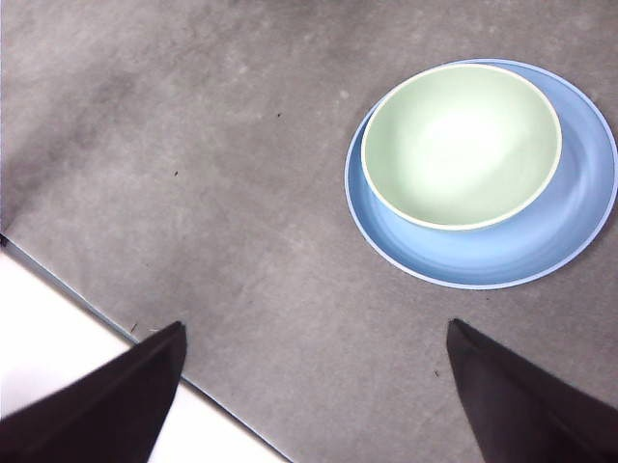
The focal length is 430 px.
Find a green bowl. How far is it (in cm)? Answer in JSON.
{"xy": [462, 142], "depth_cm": 38.1}
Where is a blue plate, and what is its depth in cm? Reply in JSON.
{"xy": [512, 253], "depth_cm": 33.0}
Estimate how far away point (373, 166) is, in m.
0.358
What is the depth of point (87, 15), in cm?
59.7
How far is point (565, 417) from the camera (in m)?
0.075
